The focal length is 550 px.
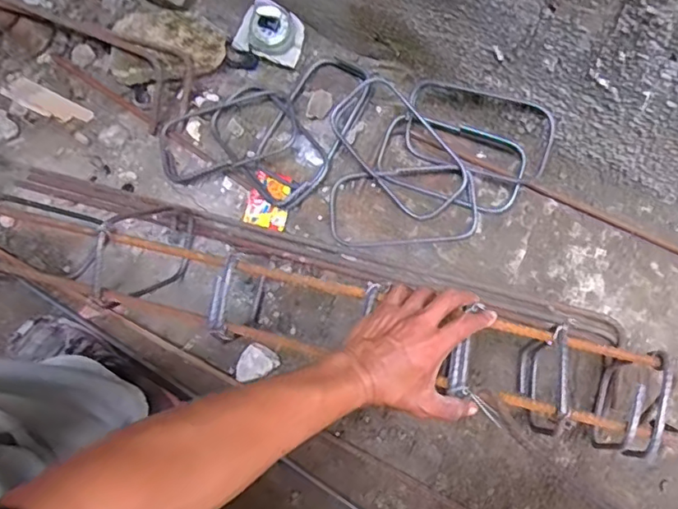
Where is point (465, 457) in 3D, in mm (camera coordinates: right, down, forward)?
(166, 264, 700)

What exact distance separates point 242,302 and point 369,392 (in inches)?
13.82

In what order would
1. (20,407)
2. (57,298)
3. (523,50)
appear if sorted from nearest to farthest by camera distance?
(20,407)
(523,50)
(57,298)

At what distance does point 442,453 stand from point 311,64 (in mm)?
591

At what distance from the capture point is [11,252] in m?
0.855

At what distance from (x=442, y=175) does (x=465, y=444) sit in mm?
370

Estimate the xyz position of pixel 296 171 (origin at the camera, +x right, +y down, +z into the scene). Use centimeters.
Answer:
(-6.0, -12.3, 83.0)

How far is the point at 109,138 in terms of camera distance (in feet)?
2.890

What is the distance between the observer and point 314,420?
17.78 inches

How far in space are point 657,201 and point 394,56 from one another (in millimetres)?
429

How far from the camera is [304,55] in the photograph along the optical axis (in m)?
0.853

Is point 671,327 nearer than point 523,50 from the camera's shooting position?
No

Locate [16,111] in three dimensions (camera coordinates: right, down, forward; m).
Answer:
(-0.493, -0.222, 0.921)

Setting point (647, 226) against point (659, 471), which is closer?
point (659, 471)

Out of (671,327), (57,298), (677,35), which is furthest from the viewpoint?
(57,298)

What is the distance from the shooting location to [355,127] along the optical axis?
2.674 ft

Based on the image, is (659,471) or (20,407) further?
(659,471)

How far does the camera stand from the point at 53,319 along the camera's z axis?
0.807 meters

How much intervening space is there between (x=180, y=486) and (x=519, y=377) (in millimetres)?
488

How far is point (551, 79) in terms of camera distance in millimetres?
639

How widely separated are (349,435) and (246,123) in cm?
48.4

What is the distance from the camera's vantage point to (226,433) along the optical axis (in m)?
0.383

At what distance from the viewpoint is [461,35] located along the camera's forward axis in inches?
26.49
